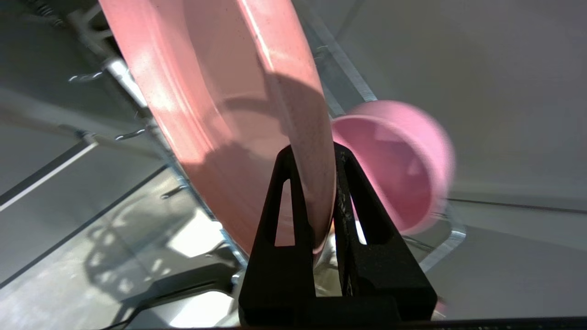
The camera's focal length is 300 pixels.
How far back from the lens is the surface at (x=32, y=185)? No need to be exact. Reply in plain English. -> I'd estimate 16 inches.
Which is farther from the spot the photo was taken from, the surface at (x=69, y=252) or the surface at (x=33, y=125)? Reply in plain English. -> the surface at (x=69, y=252)
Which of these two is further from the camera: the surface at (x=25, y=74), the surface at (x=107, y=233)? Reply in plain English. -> The surface at (x=107, y=233), by depth.
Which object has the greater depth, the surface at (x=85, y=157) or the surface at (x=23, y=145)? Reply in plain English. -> It's the surface at (x=85, y=157).
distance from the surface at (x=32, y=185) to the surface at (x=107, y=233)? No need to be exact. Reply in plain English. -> Approximately 19 inches.
